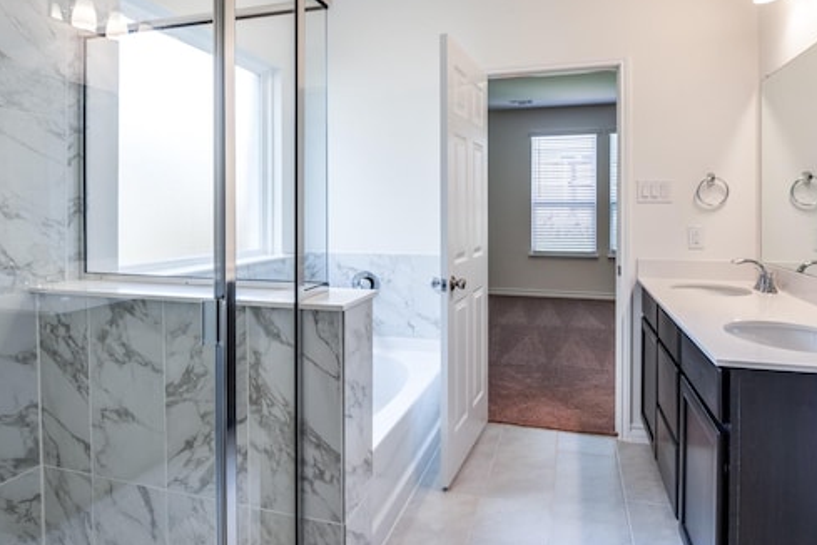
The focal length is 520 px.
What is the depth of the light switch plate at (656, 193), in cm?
274.8
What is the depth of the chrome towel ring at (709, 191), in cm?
268.6
